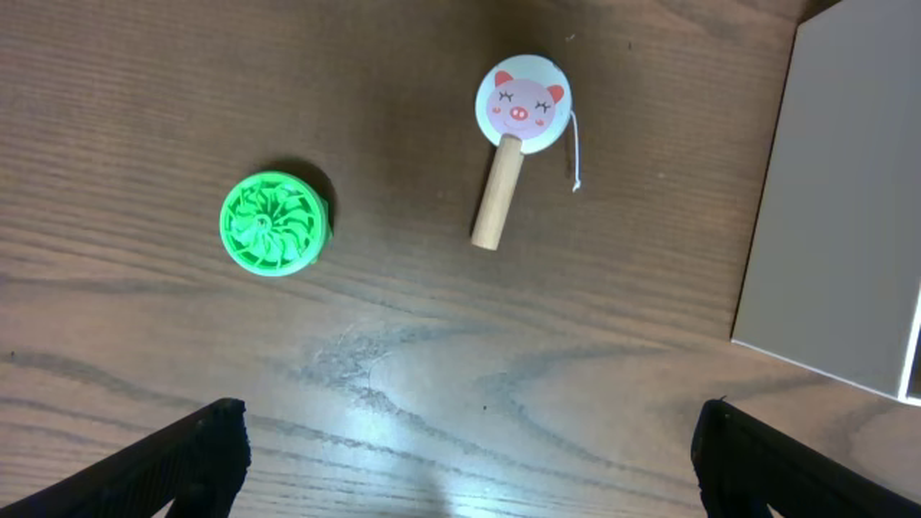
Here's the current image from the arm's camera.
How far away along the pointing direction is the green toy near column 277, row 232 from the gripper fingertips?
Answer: about 14.0 centimetres
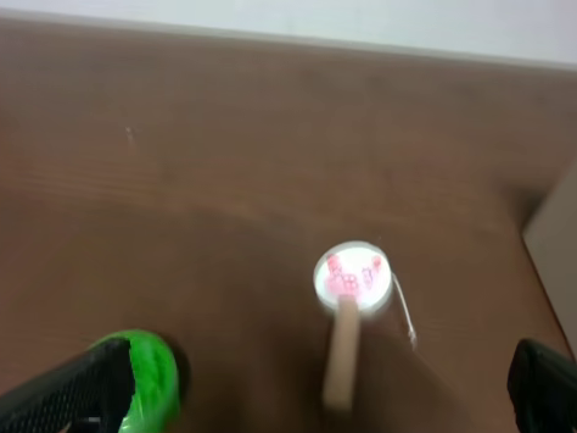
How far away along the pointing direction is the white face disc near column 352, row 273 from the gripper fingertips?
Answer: about 14.2 centimetres
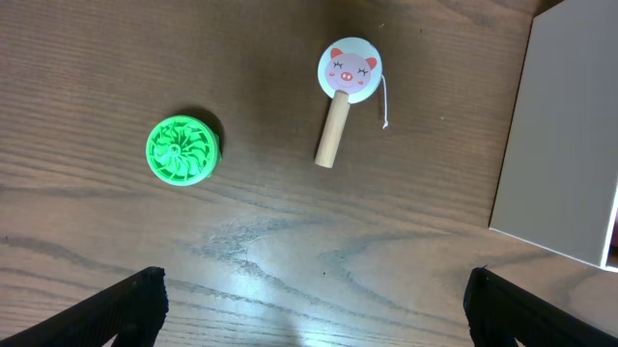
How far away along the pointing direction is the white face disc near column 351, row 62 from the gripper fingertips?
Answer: about 18.2 centimetres
